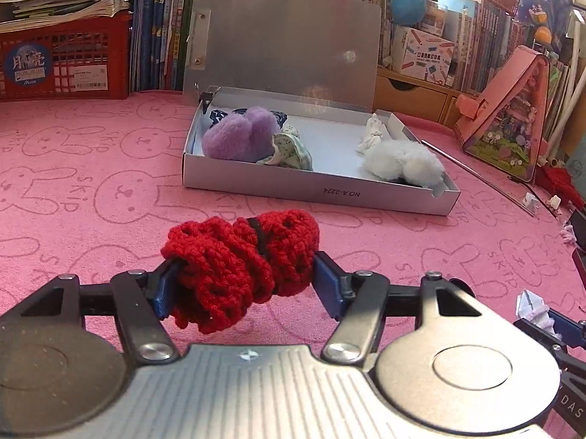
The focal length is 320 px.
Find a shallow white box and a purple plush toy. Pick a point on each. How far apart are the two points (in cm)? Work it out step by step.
Shallow white box: at (329, 127), depth ≈ 45.9 cm
Purple plush toy: at (242, 138), depth ≈ 26.6 cm
Difference in the image plane ≈ 13.4 cm
Depth difference = 45.9 - 26.6 = 19.3 cm
Total distance = √(difference in the image plane² + depth difference²) = √(13.4² + 19.3²) = 23.5 cm
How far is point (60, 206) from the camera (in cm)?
24.1
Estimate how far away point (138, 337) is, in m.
0.064
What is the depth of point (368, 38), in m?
0.468
